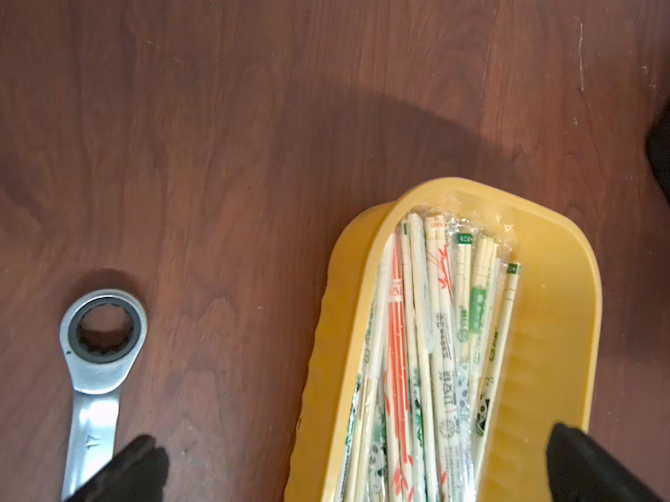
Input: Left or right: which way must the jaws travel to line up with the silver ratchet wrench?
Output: left
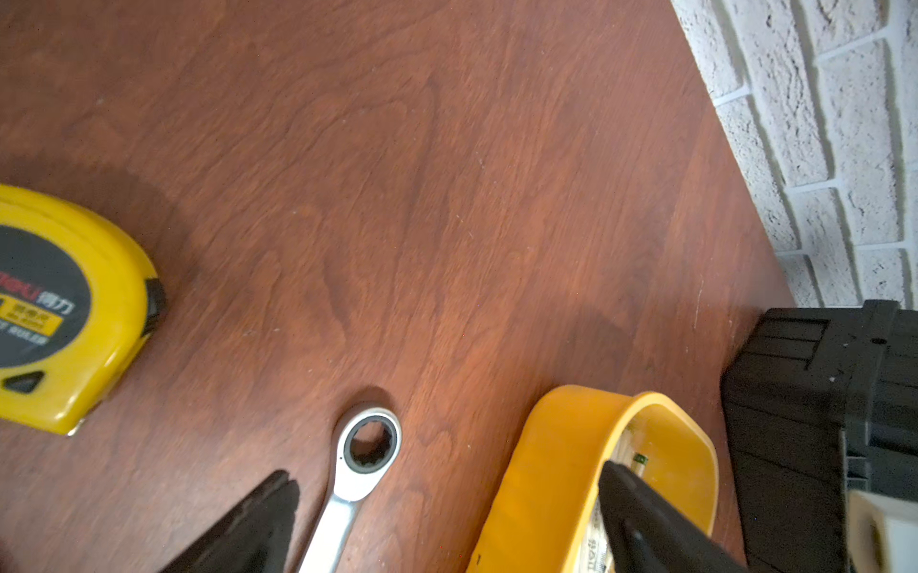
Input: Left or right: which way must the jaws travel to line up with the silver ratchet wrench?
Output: left
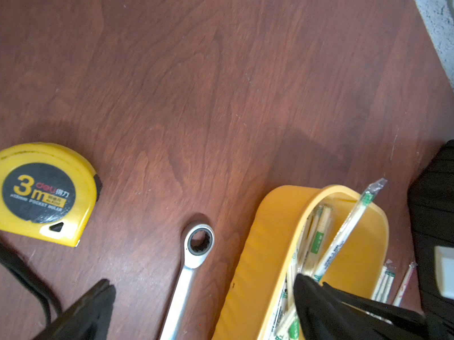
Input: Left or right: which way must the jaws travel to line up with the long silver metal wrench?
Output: left
